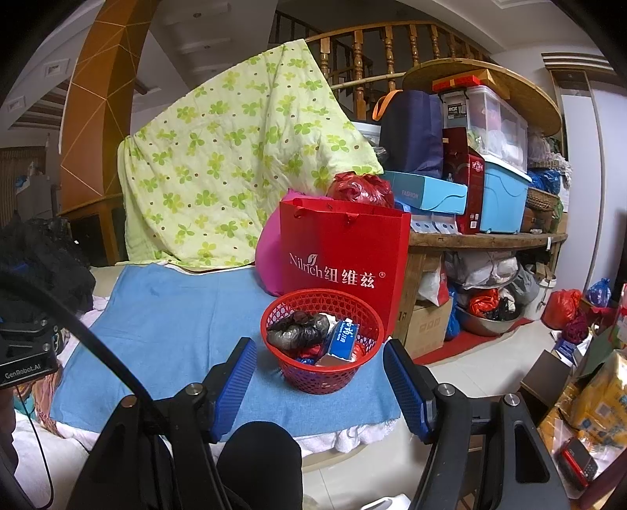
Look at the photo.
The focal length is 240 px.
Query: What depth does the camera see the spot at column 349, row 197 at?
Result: 68.8 cm.
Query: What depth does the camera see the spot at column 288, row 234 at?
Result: 63.8 cm.
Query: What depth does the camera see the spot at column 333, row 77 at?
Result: 242.6 cm.
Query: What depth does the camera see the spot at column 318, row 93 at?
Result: 98.6 cm.
